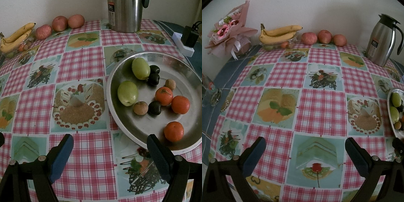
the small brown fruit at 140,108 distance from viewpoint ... 184 millimeters
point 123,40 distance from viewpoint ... 313 millimeters
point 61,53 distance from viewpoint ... 321 millimeters
